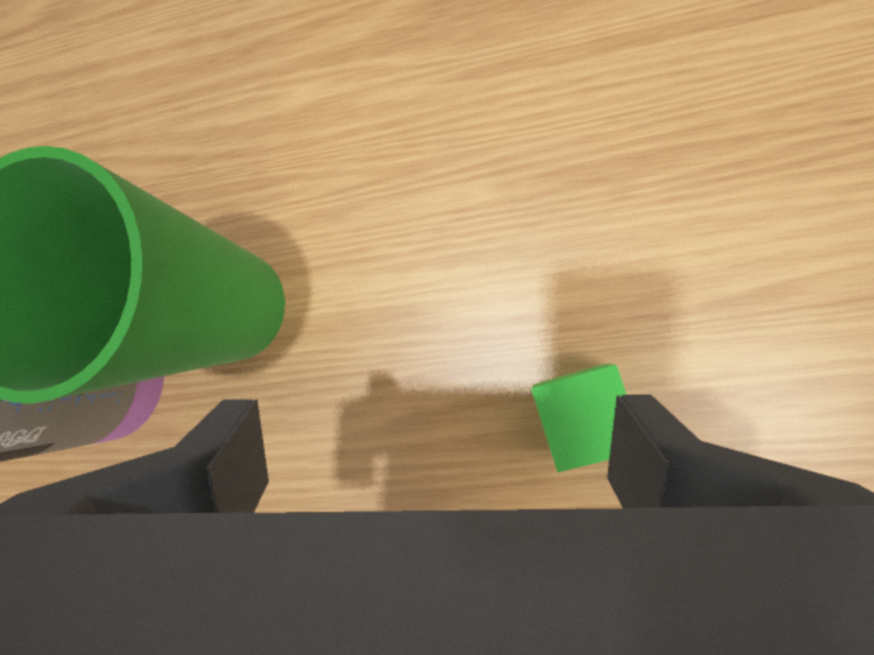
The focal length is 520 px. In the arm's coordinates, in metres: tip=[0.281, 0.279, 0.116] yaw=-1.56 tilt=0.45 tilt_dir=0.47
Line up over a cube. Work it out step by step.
Cube: pixel (579, 415)
Spot straight below the gripper: (479, 407)
Gap right in the image ≈ 0.035 m
Gap up in the image ≈ 0.001 m
Image right, in the arm's axes = (cos(yaw), sin(yaw)) = (cos(-1.56), sin(-1.56)) = (0.011, -1.000)
Image up, in the arm's axes = (-sin(yaw), cos(yaw)) = (1.000, 0.011)
Move = gap right * image right + gap up * image up = 0.035 * (0.011, -1.000) + 0.001 * (1.000, 0.011) = (0.001, -0.035) m
Goal = tip + move = (0.281, 0.279) + (0.001, -0.035) = (0.282, 0.244) m
Length of the move = sqrt(0.001^2 + (-0.035)^2) = 0.035 m
Already lined up (within 0.02 m)? 0.035 >= 0.02, so no
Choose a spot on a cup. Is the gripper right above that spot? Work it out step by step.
Cup: pixel (88, 279)
Spot straight below the gripper: (479, 407)
Gap right in the image ≈ -0.126 m
Gap up in the image ≈ 0.046 m
Image right, in the arm's axes = (cos(yaw), sin(yaw)) = (cos(-1.56), sin(-1.56)) = (0.011, -1.000)
Image up, in the arm's axes = (-sin(yaw), cos(yaw)) = (1.000, 0.011)
Move = gap right * image right + gap up * image up = -0.126 * (0.011, -1.000) + 0.046 * (1.000, 0.011) = (0.045, 0.127) m
Goal = tip + move = (0.281, 0.279) + (0.045, 0.127) = (0.326, 0.406) m
Length of the move = sqrt(0.045^2 + 0.127^2) = 0.135 m
Lined up (within 0.02 m)? 0.135 >= 0.02, so no
